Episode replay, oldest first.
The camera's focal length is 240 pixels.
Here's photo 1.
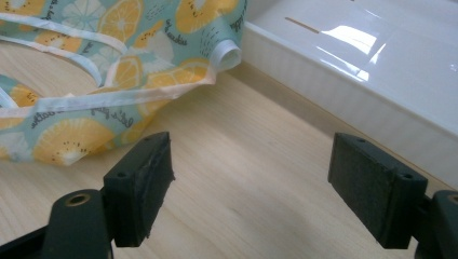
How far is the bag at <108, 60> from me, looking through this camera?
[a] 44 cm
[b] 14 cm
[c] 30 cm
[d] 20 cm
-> [d] 20 cm
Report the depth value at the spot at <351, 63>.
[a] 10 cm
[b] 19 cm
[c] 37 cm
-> [b] 19 cm
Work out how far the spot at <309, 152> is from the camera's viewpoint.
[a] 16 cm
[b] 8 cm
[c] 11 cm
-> [a] 16 cm
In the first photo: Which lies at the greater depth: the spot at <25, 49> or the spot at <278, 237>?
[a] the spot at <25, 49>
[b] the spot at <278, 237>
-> [a] the spot at <25, 49>
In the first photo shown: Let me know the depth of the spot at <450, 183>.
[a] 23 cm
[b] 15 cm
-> [b] 15 cm
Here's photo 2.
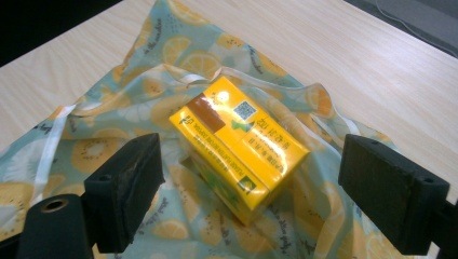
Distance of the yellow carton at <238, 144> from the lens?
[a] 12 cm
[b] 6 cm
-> [a] 12 cm
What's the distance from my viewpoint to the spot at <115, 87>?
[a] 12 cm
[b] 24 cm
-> [b] 24 cm
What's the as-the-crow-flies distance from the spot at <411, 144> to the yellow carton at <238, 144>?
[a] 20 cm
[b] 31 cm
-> [a] 20 cm
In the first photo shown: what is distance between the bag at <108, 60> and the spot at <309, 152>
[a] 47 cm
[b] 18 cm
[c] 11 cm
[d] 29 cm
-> [b] 18 cm
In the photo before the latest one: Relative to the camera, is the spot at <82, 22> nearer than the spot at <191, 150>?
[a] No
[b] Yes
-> [a] No
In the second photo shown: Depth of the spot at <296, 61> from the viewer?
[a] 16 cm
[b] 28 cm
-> [b] 28 cm
